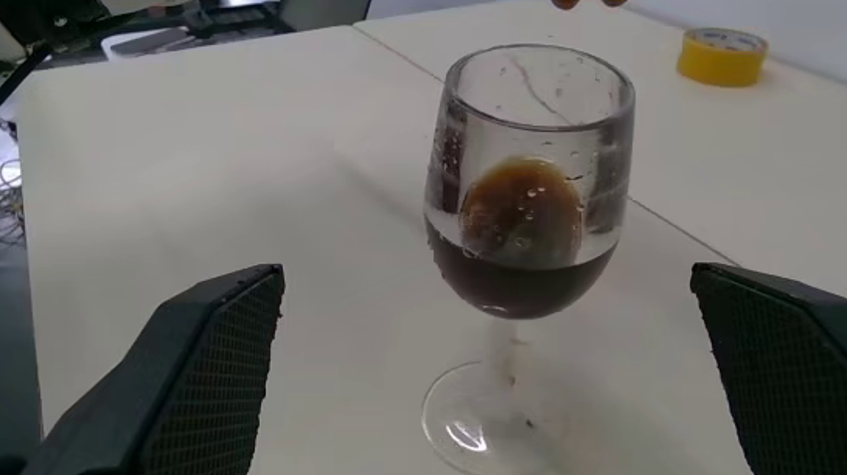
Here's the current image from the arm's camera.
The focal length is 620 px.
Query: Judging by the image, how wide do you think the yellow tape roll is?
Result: 8.2 cm.
